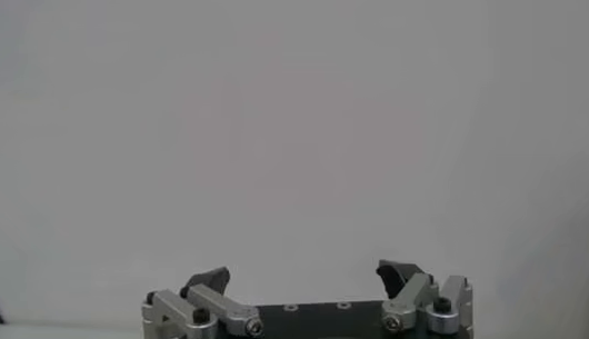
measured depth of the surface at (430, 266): 46.8 centimeters.
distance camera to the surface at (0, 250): 51.3 centimeters.
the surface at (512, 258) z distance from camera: 45.8 centimeters.
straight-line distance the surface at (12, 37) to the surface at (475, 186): 62.3 centimeters.
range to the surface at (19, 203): 50.3 centimeters.
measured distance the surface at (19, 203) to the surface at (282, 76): 41.3 centimeters.
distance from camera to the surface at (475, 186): 45.1 centimeters.
